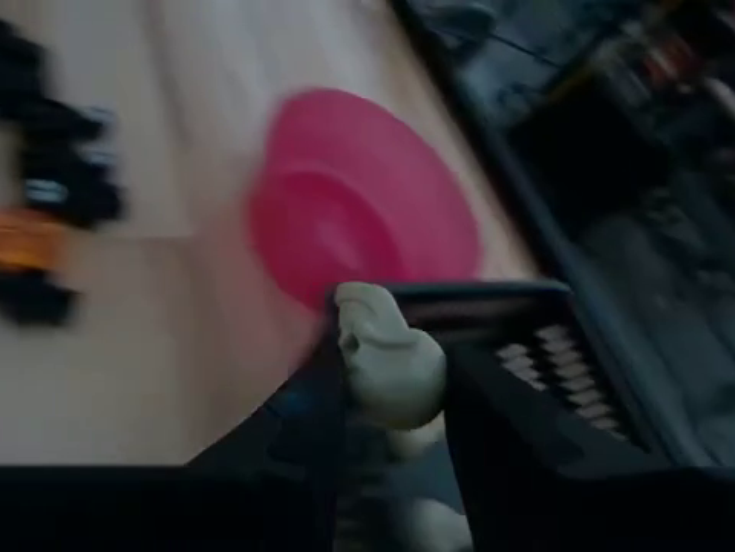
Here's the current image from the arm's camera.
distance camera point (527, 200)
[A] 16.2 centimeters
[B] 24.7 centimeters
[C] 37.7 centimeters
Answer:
C
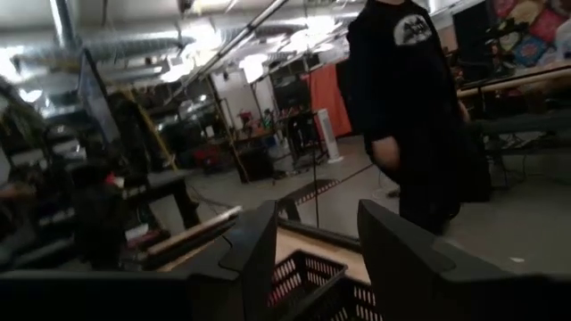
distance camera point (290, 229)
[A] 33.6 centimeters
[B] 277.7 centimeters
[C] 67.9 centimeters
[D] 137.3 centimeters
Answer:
C
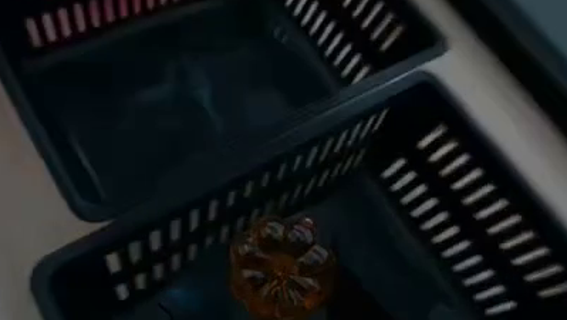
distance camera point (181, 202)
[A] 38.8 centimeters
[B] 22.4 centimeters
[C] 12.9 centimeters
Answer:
C
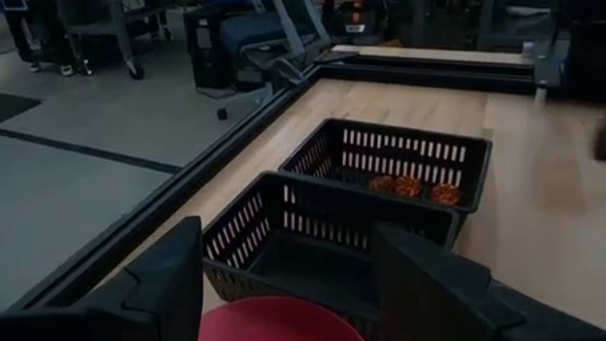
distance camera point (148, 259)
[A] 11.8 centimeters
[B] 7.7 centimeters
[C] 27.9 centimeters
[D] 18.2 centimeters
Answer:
B
